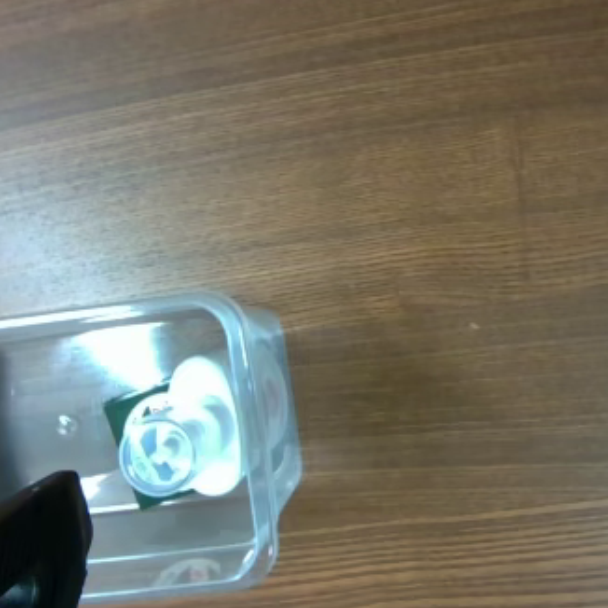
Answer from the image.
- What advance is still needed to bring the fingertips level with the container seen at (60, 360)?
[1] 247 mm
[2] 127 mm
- [1]
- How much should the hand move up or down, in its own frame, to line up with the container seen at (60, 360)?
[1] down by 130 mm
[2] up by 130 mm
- [1]
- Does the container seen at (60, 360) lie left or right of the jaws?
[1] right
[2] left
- [2]
